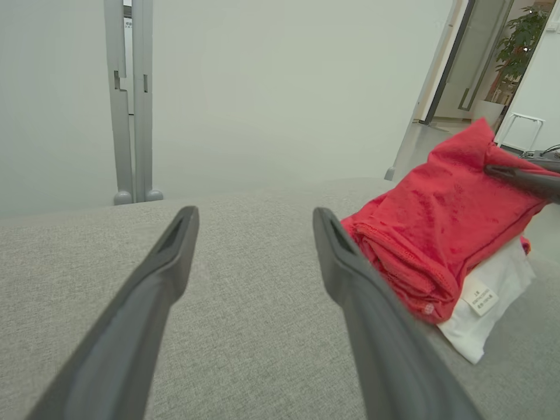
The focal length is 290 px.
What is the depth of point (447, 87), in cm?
403.9
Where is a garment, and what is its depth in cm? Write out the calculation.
Position in the image: (440, 222)
Endpoints: (421, 165), (492, 254)
Apparent span = sqrt((492 - 421)^2 + (254 - 165)^2) = 114 px
Actual span: about 10.7 cm
Depth = focal length * actual span / apparent span = 290 * 10.7 / 114 = 27.2 cm
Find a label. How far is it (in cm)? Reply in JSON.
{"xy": [479, 296], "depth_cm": 25.6}
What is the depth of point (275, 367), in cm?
20.2
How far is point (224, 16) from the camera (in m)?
0.596
